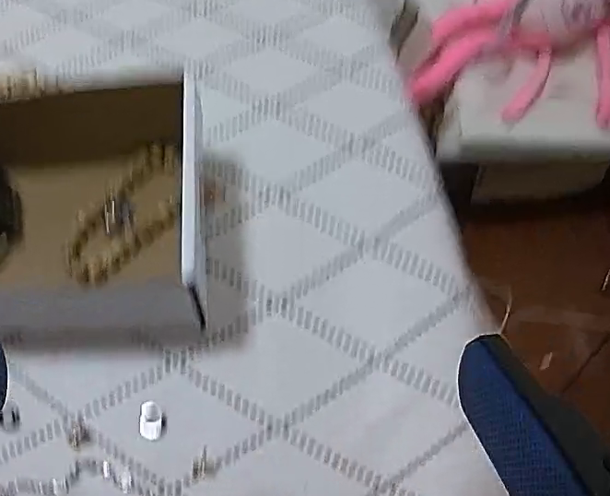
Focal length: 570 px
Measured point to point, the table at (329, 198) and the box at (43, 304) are 175 mm apart.
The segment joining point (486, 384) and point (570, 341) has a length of 767 mm.
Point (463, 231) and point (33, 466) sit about 701 mm from each other.
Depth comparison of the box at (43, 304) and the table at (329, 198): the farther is the table.
